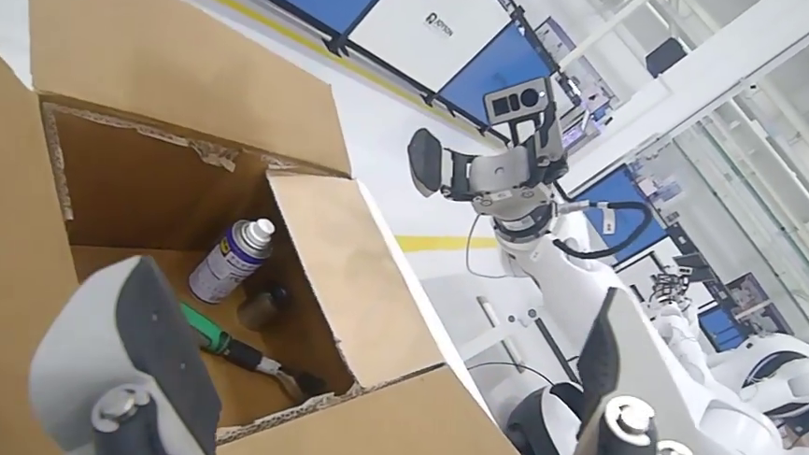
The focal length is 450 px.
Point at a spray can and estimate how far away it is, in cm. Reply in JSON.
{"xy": [238, 254], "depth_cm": 41.0}
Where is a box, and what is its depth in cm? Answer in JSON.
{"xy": [155, 127], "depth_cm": 32.6}
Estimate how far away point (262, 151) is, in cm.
40.6
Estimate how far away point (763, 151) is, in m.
5.937
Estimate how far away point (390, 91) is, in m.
3.794
